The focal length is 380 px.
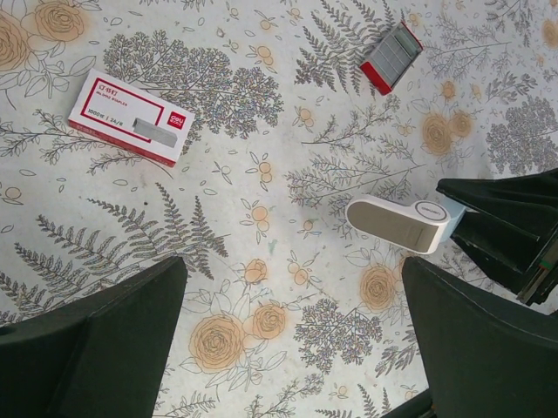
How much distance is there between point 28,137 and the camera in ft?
0.776

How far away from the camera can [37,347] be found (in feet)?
0.218

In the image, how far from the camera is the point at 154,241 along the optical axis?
259 mm

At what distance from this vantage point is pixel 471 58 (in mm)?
411

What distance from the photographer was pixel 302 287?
0.300 meters

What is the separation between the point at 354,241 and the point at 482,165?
0.634ft

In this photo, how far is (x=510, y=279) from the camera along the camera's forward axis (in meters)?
0.253

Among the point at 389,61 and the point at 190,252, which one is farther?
the point at 389,61

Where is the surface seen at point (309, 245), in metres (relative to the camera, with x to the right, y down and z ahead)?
(0.026, 0.030, 0.306)

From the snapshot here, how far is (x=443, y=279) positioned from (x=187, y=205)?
198 mm

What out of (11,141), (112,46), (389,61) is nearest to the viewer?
(11,141)

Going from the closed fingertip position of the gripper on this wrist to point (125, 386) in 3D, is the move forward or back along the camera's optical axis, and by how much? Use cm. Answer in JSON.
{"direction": "back", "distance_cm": 5.1}

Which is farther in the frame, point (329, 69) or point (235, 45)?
point (329, 69)

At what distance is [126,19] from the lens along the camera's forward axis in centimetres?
26.7

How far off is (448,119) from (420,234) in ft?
0.679

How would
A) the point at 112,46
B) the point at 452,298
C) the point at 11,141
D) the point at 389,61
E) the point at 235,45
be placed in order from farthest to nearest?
the point at 389,61 > the point at 235,45 > the point at 112,46 > the point at 11,141 > the point at 452,298

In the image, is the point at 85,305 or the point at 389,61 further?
the point at 389,61

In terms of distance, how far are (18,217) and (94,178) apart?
47 millimetres

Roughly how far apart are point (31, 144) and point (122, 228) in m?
0.073

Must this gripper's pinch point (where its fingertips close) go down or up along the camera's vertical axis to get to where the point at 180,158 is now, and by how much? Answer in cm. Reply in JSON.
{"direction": "up", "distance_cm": 5.7}

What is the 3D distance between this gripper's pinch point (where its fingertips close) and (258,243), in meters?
0.141

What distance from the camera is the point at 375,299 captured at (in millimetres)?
326

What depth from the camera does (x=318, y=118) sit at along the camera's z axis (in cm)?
32.1

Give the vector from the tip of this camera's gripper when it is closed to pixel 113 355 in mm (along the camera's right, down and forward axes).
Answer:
(-47, 15, -56)

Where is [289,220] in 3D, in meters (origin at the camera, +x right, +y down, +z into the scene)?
(0.009, 0.010, 0.301)

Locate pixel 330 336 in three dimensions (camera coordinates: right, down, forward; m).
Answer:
(0.043, 0.105, 0.305)

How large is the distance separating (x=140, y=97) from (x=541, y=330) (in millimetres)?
248
